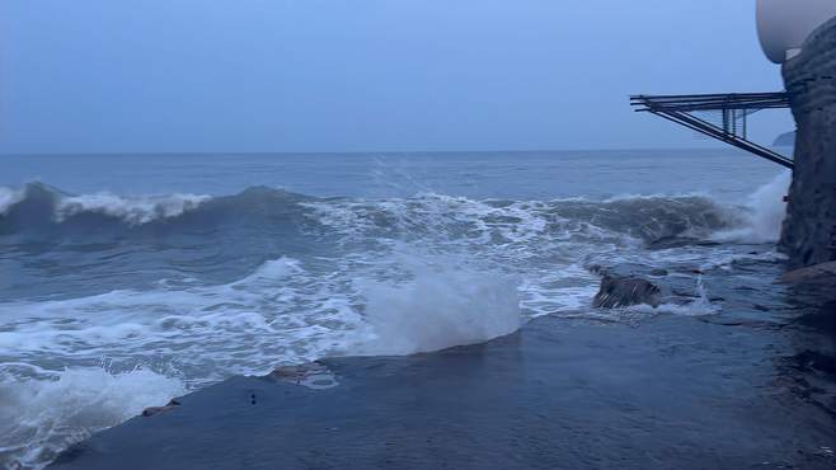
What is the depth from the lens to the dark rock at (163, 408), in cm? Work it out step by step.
Opposite edges: (140, 414), (179, 401)
True span parallel to the image plane ≈ 30.2 cm
Span in the image = √((179 - 140)² + (414 - 401)²) = 41 px
Focal length ≈ 750 px
Distance = focal length × true span / span in the image = 750 × 30.2 / 41 = 552.4 cm
